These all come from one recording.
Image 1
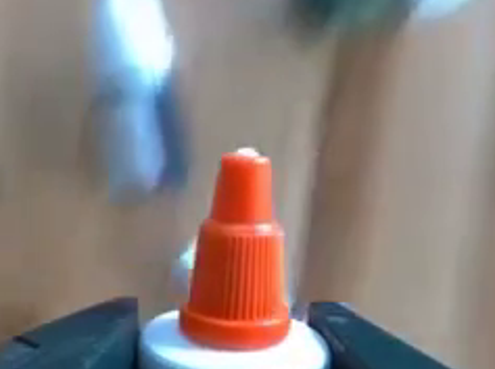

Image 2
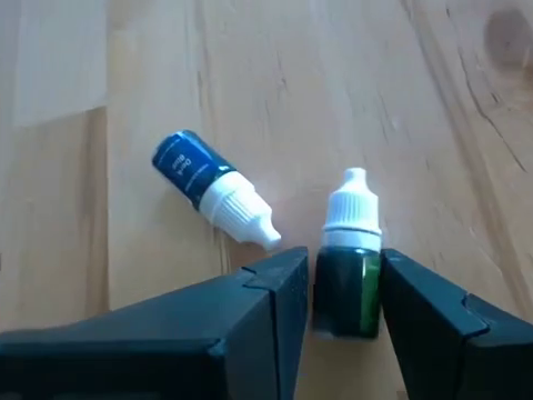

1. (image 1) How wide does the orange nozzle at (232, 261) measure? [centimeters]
approx. 1.2 centimetres
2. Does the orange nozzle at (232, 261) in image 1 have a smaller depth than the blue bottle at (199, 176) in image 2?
yes
